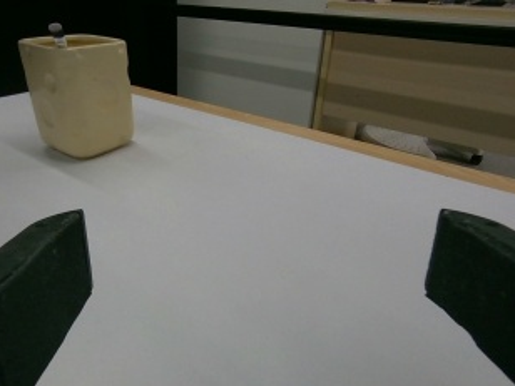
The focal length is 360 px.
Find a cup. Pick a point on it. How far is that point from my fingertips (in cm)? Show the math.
Where the fingertips would meet: at (255, 221), depth ≈ 11.2 cm
Cup: at (81, 92), depth ≈ 34.1 cm
Ahead = object depth − fingertip depth = 34.1 − 11.2 = 22.9 cm
Right of the fingertips ≈ -14.6 cm
Down from the fingertips ≈ -10.8 cm
Total distance = √(ahead² + right² + down²) = √(22.9² + (-14.6)² + (-10.8)²) = 29.2 cm
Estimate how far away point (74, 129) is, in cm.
35.5
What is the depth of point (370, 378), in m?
0.171
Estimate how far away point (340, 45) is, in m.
1.376
